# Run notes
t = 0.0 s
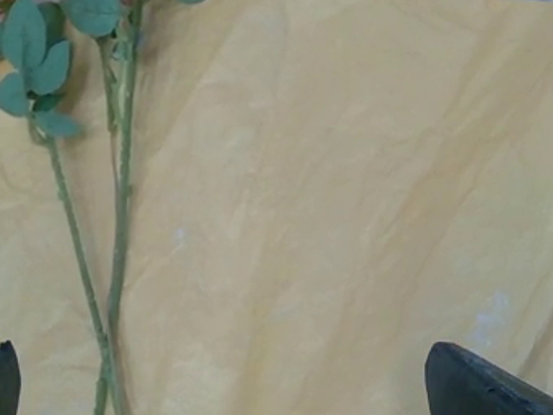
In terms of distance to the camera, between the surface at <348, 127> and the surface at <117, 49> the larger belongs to the surface at <117, 49>.
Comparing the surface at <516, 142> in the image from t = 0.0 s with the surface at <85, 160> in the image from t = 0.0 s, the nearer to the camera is the surface at <516, 142> in the image from t = 0.0 s.
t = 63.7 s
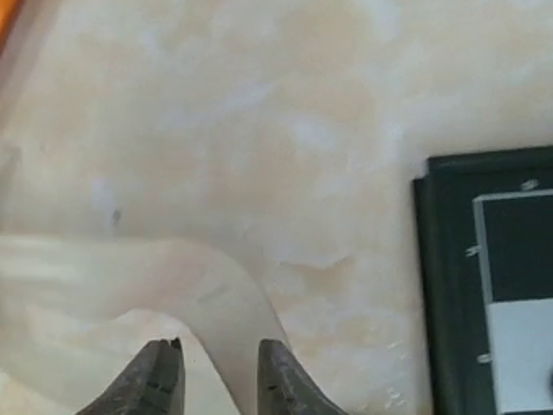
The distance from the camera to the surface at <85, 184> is 0.29 m.
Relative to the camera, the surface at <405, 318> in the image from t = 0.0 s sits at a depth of 0.29 m.
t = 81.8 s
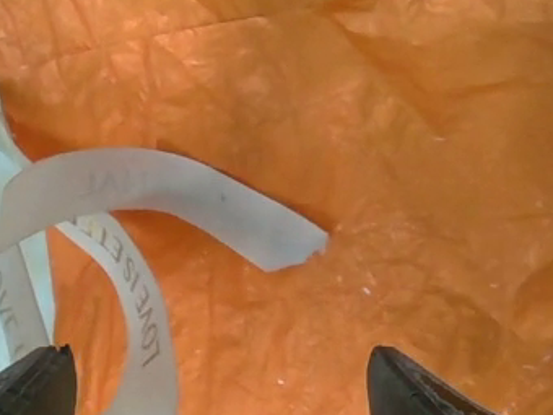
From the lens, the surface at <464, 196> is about 0.21 m away.
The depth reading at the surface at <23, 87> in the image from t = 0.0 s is 0.49 m.
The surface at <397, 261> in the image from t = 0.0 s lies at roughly 0.31 m from the camera.
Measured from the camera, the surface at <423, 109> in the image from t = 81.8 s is 0.21 m away.
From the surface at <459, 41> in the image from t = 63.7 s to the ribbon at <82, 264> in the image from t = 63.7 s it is 0.18 m.
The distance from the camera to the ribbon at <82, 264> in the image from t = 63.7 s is 0.28 m.
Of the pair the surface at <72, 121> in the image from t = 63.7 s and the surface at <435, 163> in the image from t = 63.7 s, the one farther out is the surface at <72, 121> in the image from t = 63.7 s.
